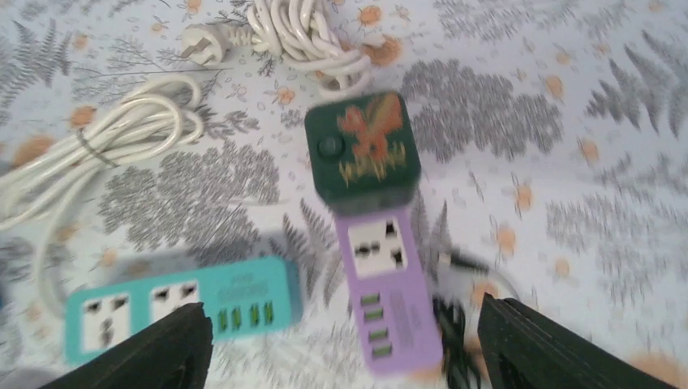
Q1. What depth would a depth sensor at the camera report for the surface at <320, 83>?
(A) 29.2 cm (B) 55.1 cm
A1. (A) 29.2 cm

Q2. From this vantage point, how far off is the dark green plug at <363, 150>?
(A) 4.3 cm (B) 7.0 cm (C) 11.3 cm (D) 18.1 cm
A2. (D) 18.1 cm

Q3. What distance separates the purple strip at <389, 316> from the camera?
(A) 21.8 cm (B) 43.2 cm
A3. (A) 21.8 cm

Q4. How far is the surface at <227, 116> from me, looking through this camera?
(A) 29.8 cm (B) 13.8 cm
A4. (A) 29.8 cm

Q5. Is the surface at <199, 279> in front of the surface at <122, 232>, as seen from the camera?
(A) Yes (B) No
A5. (A) Yes

